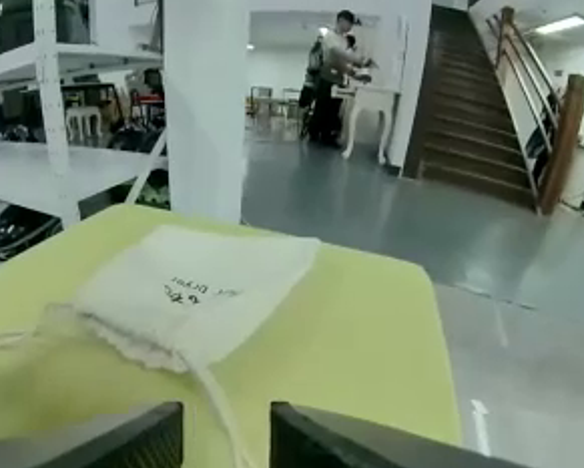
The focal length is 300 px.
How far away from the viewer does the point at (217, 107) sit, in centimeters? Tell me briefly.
Approximately 101.2 centimeters.
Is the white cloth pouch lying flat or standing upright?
The white cloth pouch is lying flat.
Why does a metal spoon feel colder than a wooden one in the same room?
Metal conducts heat away from your hand faster than wood does, so it feels colder.
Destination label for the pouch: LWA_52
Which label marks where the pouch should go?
The pouch should go to the place labelled LWA_52.
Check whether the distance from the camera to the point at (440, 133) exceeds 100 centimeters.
yes
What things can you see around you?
A white cloth pouch, a yellow-green surface, white shelves, a staircase, a white table and people.
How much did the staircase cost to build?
I can't tell the cost of the staircase from what I see.
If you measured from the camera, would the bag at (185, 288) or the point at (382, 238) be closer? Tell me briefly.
The bag at (185, 288), it seems.
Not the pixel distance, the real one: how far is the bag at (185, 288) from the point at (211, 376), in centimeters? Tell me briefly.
Roughly 13.4 centimeters.
